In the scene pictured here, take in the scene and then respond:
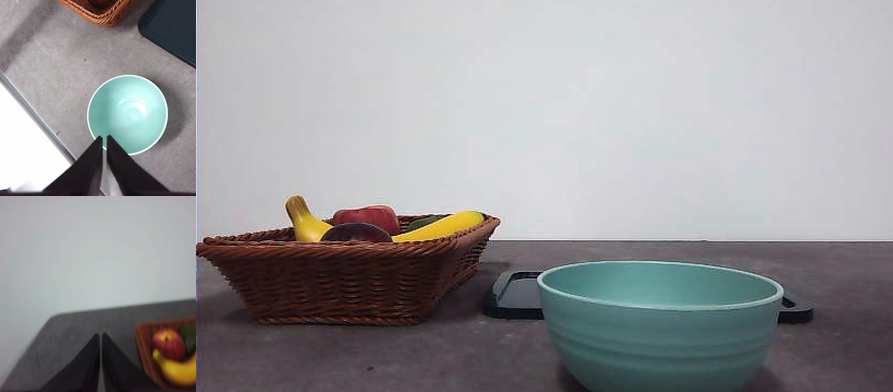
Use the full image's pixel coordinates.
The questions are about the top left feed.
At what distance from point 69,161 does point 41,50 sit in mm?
258

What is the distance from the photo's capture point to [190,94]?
0.965ft

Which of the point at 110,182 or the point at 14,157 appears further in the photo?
the point at 14,157

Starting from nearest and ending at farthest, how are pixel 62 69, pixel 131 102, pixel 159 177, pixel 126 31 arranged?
pixel 159 177 → pixel 131 102 → pixel 126 31 → pixel 62 69

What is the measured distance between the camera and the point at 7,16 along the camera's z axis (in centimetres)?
51.0

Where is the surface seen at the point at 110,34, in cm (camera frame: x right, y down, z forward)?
(2.5, -13.0, 37.7)

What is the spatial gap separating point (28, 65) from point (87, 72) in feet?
0.509

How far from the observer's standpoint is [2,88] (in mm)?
444

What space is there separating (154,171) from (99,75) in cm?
19.7

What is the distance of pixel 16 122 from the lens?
403 mm

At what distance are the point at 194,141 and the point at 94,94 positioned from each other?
0.166 meters

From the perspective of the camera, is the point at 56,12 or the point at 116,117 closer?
the point at 116,117

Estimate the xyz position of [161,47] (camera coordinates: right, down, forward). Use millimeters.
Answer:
(115, -91, 331)

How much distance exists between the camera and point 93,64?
1.225 feet

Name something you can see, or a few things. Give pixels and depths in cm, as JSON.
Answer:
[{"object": "teal bowl", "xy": [127, 115], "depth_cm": 31.3}]

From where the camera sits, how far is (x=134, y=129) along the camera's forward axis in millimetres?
299

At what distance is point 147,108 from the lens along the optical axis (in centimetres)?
29.8

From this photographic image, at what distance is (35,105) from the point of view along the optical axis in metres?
0.398
